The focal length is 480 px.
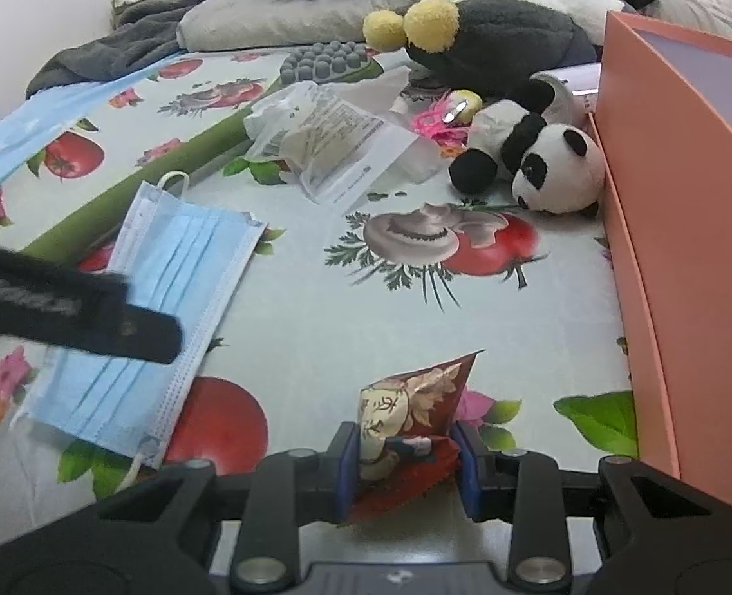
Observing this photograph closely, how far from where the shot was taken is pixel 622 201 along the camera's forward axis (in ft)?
0.766

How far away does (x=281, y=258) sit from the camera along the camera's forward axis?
27.6 centimetres

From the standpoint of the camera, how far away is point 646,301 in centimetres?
18.1

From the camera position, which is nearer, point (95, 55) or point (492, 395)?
point (492, 395)

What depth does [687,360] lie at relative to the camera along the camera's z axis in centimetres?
13.3

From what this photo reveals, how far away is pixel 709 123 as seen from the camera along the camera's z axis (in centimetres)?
12.4

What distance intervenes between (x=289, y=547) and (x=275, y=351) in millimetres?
166

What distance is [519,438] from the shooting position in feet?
0.576

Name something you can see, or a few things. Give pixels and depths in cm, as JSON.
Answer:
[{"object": "red patterned pouch", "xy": [411, 416], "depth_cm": 13.6}, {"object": "fruit-print bedsheet", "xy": [556, 333], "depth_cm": 21.4}, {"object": "orange box", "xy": [717, 281], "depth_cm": 11.7}, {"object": "blue face mask", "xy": [182, 261], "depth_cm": 26.8}]

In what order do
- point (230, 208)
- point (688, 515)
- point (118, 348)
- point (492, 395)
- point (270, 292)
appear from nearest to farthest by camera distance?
point (688, 515), point (118, 348), point (492, 395), point (270, 292), point (230, 208)

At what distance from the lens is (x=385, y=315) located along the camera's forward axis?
0.772 ft

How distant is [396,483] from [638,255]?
0.158 m

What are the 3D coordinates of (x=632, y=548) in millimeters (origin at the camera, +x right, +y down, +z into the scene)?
(37, 35, 53)

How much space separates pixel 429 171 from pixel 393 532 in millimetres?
252

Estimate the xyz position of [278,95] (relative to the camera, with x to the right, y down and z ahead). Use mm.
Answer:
(-76, -170, 374)

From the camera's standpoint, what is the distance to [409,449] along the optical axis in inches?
5.01

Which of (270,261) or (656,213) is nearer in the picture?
(656,213)

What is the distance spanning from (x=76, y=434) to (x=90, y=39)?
6.122ft
